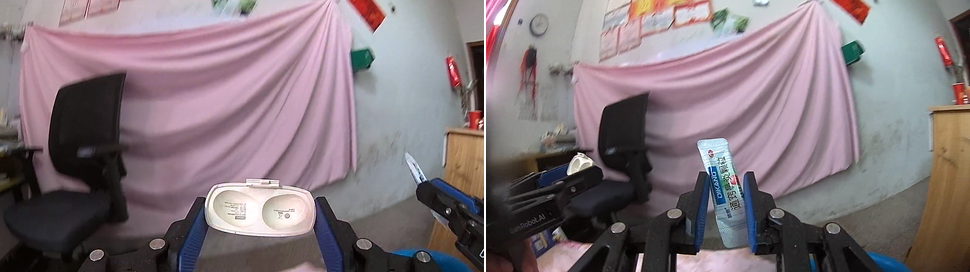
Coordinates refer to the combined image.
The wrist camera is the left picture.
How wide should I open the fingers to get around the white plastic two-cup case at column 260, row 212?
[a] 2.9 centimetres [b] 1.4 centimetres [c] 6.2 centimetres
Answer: a
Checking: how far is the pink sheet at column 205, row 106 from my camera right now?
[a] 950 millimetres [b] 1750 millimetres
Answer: a
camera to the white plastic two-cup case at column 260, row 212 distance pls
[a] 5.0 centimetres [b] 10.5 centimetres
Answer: b
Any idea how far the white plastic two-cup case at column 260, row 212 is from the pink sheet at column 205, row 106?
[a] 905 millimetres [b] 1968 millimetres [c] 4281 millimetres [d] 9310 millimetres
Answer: a
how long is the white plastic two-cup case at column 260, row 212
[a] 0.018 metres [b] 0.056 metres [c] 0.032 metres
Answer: b
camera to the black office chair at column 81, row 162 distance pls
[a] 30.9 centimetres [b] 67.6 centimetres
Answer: b
